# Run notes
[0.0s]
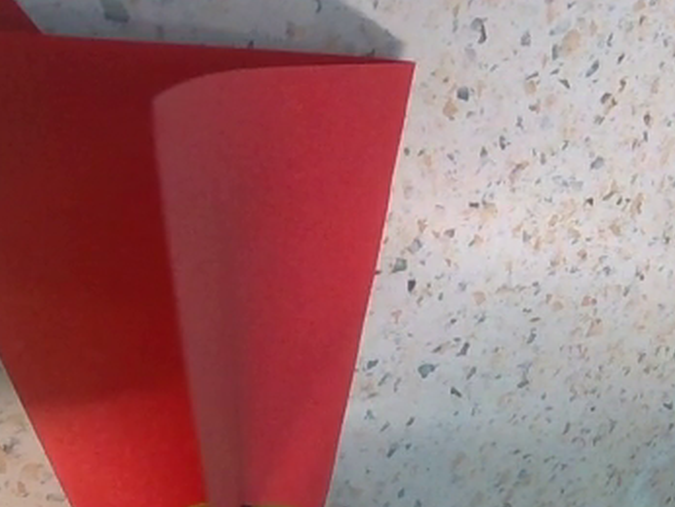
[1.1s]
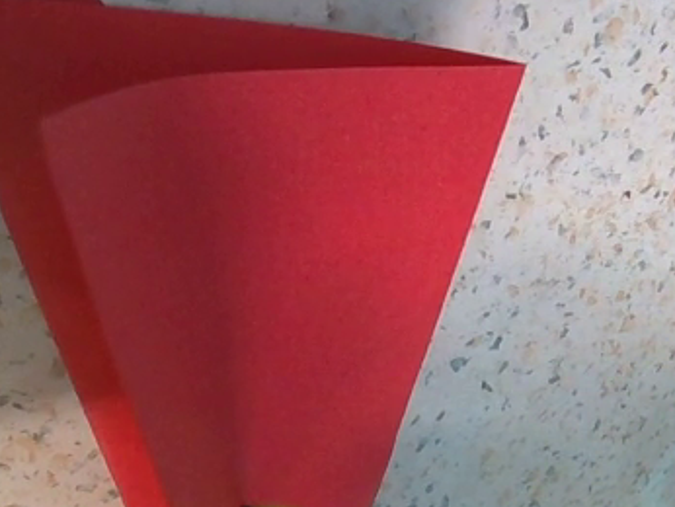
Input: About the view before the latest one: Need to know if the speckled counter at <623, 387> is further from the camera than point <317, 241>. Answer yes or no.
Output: yes
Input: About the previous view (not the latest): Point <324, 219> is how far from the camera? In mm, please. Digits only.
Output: 123
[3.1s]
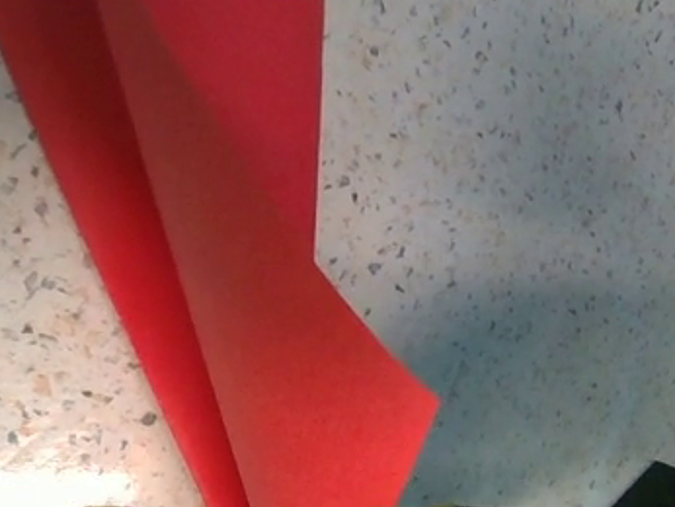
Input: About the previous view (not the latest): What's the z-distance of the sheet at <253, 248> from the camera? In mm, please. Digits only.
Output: 113
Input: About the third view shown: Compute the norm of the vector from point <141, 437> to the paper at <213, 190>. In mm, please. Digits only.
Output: 59
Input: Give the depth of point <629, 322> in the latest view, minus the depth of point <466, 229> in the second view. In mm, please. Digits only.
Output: 159
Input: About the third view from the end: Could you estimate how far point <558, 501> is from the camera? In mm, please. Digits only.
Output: 206
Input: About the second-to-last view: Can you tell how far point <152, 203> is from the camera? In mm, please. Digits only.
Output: 100
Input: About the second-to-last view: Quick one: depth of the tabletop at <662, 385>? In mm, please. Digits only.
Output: 202
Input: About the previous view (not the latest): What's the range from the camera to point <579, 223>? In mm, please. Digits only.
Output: 158
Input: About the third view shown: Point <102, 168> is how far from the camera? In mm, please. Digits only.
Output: 143
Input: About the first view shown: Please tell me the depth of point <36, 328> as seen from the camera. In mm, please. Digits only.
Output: 101
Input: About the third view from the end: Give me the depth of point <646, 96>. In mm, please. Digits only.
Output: 164
